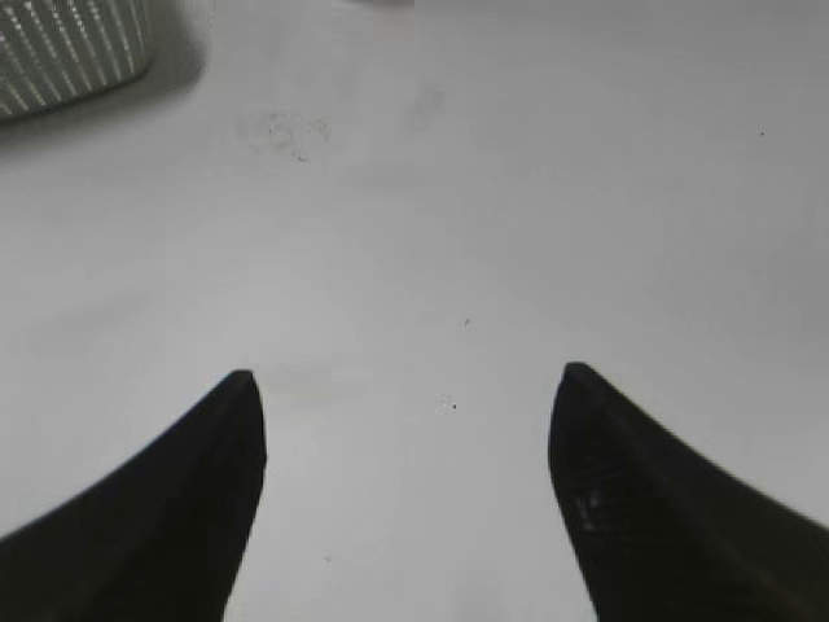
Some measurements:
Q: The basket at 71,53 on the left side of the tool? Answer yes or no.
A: yes
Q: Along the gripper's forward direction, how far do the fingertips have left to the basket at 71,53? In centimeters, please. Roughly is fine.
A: 33
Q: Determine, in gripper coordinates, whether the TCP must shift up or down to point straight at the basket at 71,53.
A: up
